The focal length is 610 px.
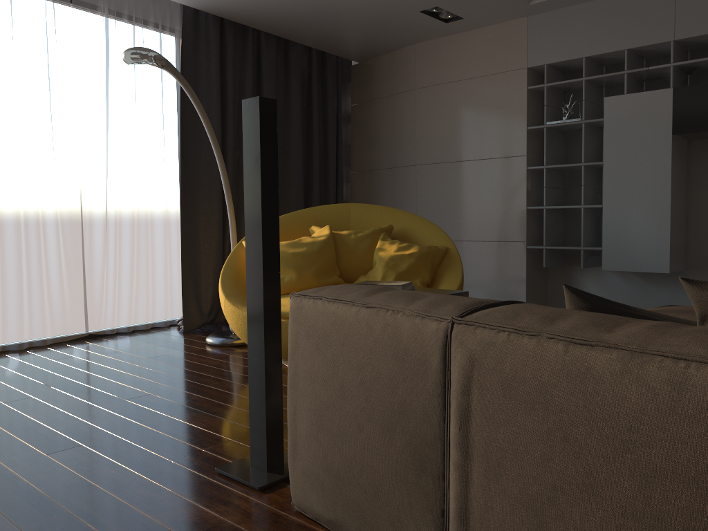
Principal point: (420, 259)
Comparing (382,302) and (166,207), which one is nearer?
(382,302)

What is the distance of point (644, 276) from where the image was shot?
4.75 m

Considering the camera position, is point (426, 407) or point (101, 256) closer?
point (426, 407)

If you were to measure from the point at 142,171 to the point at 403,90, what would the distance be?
7.88 feet

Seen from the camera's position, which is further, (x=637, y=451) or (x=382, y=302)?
(x=382, y=302)

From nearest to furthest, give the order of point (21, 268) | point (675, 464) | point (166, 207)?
point (675, 464)
point (21, 268)
point (166, 207)

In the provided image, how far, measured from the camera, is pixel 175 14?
5.06m

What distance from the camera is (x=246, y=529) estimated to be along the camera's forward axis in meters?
1.70

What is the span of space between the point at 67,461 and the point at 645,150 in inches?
153

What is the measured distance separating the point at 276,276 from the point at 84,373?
2.15 metres

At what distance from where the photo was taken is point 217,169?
4960 millimetres

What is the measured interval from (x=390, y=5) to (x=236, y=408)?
3223 mm

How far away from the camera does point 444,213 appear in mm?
5464

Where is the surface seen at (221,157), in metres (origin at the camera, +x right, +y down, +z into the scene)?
(-1.35, -0.69, 4.13)

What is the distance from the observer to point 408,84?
5.67m

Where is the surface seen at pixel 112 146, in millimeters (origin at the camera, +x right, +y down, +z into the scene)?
(-2360, -861, 4654)

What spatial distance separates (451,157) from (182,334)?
2678 mm

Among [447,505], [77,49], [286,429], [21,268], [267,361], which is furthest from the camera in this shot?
[77,49]

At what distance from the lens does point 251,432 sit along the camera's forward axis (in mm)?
2098

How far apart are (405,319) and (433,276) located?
2529mm

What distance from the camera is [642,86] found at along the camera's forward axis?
463 centimetres

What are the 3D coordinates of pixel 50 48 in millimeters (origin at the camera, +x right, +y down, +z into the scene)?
(-2594, -1478, 4266)

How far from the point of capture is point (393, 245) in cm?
393
